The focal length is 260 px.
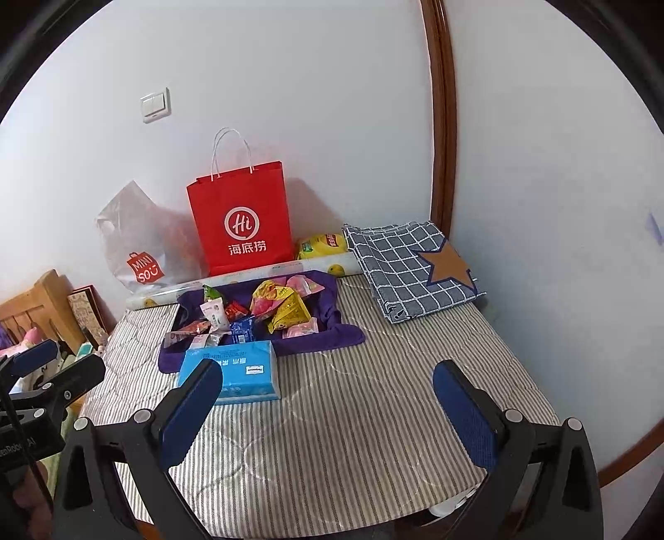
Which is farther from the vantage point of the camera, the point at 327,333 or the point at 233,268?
the point at 233,268

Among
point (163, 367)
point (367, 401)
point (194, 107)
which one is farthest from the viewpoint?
point (194, 107)

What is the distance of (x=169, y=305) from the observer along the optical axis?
57.7cm

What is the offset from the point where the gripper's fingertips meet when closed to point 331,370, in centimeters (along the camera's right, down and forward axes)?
(0.5, 9.9, 28.3)

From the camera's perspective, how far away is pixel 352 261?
24.51 inches

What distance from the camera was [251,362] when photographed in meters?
0.36

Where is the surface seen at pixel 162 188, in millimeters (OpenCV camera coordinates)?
(-466, -284, 570)

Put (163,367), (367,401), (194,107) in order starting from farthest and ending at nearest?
(194,107), (163,367), (367,401)

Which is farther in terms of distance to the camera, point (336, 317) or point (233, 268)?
point (233, 268)

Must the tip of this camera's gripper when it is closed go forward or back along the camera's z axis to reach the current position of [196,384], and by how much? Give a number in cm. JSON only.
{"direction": "back", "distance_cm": 4.2}

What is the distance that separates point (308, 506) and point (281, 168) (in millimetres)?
595

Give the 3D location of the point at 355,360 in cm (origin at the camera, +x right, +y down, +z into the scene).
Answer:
(4.7, 12.3, 42.7)

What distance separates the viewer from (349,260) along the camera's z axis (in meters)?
0.62

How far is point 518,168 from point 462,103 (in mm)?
270

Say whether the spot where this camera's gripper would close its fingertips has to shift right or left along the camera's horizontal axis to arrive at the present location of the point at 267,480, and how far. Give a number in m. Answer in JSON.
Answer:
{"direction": "left", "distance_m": 0.081}

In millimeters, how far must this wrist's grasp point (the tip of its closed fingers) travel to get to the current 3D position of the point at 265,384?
241

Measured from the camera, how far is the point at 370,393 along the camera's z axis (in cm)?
36.9

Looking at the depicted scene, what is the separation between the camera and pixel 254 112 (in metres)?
0.52

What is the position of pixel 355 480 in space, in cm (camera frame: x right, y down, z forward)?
(3.5, 24.4, 25.9)

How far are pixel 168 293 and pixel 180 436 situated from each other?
600 millimetres

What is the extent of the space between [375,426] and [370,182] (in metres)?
0.62

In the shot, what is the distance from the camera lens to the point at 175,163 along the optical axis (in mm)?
542

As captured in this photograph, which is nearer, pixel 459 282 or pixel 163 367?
pixel 163 367

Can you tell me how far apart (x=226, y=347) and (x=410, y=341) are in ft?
1.07

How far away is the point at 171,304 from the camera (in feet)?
1.90

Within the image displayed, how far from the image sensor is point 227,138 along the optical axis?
0.55m

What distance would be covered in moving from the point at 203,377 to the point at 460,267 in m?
0.61
